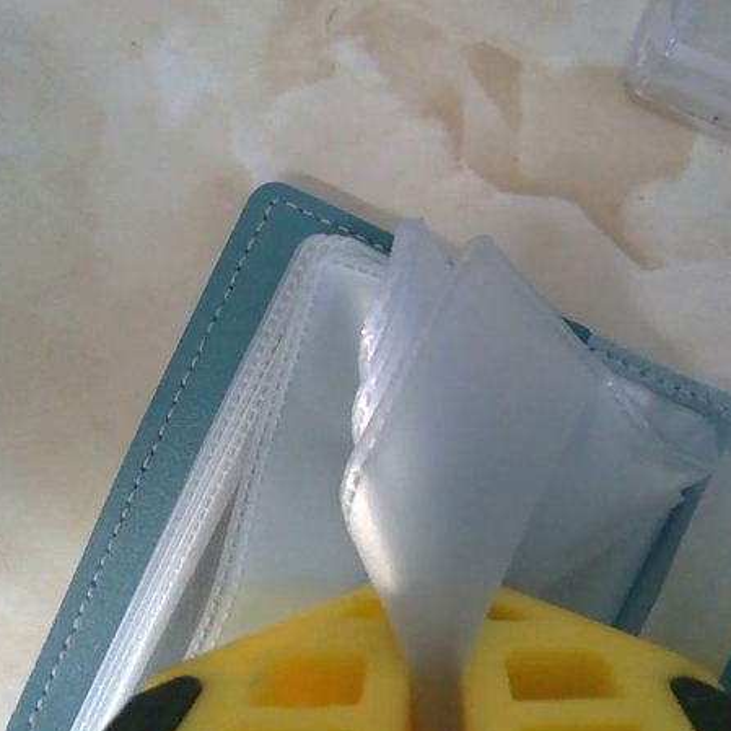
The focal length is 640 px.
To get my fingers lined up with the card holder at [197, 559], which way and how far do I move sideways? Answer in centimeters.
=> Just about 3.8 cm to the left.
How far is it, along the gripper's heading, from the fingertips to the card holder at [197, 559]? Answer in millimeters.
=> Looks like 10 mm.
